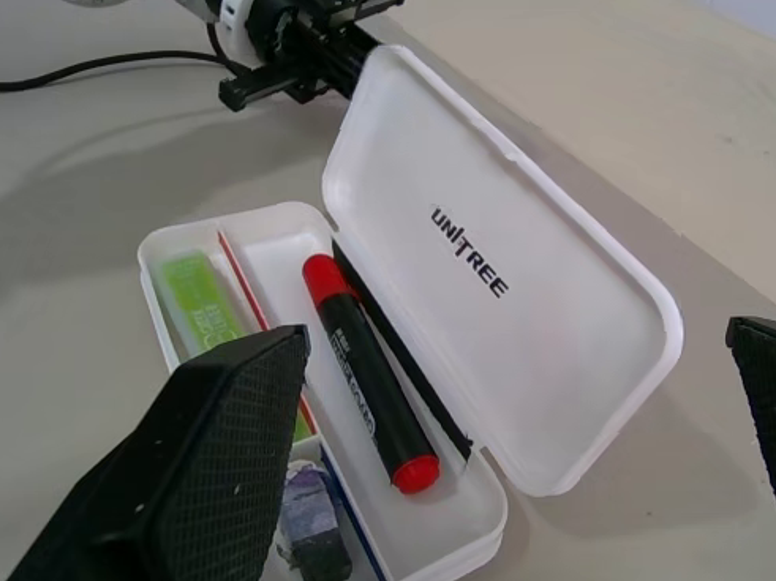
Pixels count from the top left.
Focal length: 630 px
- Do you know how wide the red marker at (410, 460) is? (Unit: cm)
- 1.7 centimeters
